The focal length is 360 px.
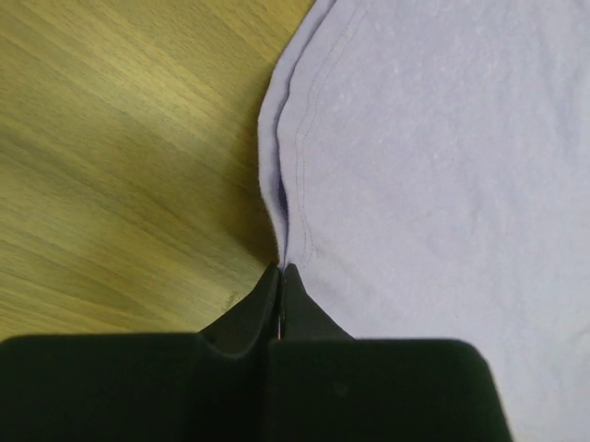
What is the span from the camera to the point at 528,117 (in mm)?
288

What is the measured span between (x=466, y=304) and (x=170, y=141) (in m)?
0.267

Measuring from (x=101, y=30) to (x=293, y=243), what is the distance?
0.456 ft

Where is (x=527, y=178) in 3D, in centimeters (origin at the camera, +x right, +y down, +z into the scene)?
(19.6, -4.0, 30.4)

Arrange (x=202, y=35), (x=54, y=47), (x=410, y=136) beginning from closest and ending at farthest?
1. (x=54, y=47)
2. (x=202, y=35)
3. (x=410, y=136)

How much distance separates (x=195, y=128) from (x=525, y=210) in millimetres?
283

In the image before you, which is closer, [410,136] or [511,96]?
[410,136]

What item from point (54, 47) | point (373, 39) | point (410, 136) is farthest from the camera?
point (410, 136)

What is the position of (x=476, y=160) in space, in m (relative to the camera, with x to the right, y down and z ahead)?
(0.137, -0.050, 0.275)

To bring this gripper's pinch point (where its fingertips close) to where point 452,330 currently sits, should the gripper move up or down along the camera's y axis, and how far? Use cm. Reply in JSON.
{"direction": "down", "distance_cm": 7.1}

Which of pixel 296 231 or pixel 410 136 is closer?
pixel 296 231

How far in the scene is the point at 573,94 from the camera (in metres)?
0.304

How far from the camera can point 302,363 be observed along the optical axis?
3.2 centimetres

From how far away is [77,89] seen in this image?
16.4 cm

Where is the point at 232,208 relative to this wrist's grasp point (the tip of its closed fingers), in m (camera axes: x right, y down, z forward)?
(-0.031, -0.028, 0.057)

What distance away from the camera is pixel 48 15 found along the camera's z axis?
0.154 metres

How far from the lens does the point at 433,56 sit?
238 mm

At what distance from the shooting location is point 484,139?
10.78 inches

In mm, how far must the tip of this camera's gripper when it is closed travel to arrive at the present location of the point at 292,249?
55

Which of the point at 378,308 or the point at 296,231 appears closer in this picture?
the point at 296,231

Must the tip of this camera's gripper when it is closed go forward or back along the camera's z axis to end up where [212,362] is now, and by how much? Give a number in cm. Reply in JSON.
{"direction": "back", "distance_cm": 10.7}

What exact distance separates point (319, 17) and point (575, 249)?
0.338 meters

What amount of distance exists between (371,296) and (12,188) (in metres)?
0.219

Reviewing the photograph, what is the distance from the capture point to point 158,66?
0.576 ft

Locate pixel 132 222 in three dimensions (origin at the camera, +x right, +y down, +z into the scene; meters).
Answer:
(-0.086, -0.002, 0.186)

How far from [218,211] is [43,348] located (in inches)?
6.81

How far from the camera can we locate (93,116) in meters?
0.169
